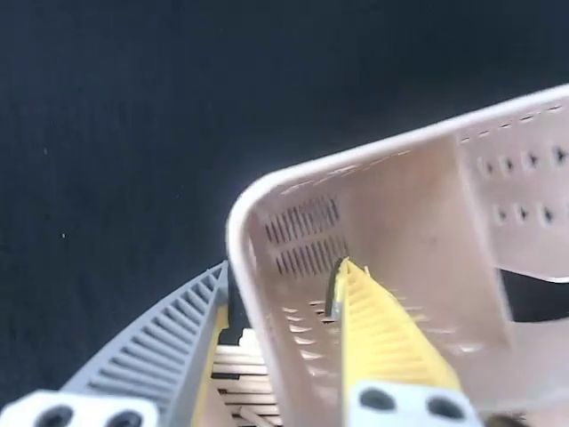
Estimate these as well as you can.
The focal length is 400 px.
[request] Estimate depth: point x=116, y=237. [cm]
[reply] Maybe 24.5 cm.
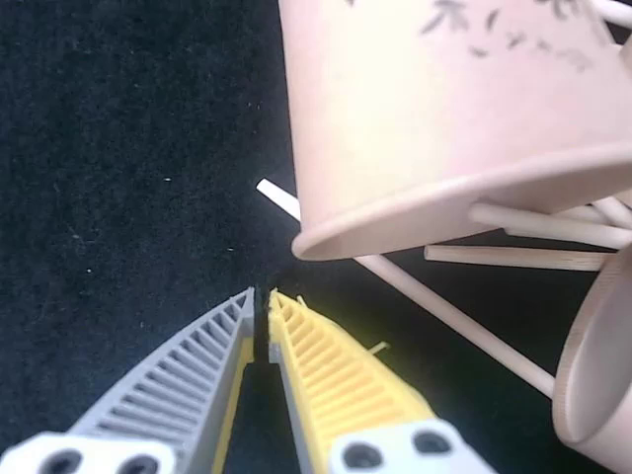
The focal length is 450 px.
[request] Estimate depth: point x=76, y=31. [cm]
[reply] Maybe 15.1 cm.
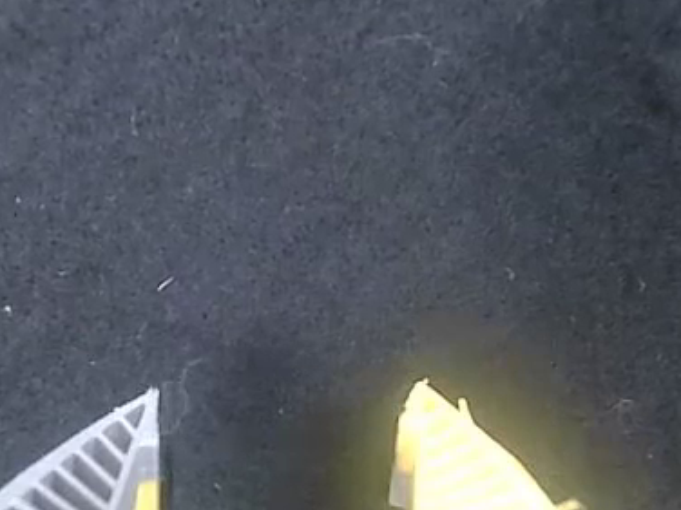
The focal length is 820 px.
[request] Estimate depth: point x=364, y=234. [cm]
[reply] Maybe 14.0 cm.
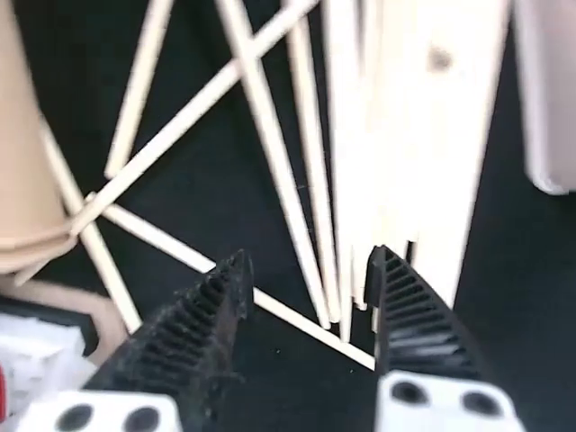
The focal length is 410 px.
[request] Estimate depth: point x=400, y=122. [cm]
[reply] Maybe 17.7 cm.
